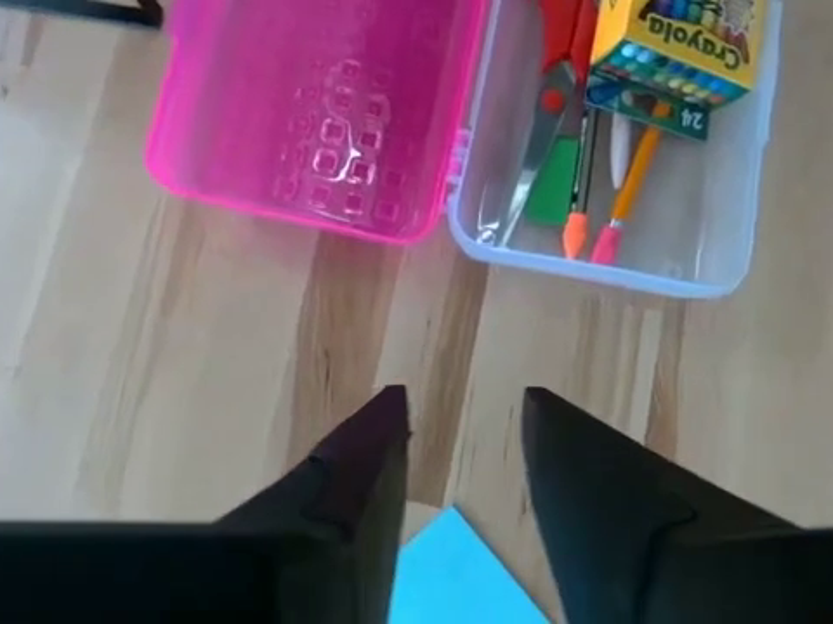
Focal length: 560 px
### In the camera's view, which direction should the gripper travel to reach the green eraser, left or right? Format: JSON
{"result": "right"}

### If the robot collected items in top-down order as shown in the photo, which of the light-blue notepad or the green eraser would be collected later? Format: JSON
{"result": "the light-blue notepad"}

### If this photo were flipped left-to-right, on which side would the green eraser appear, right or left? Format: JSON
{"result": "left"}

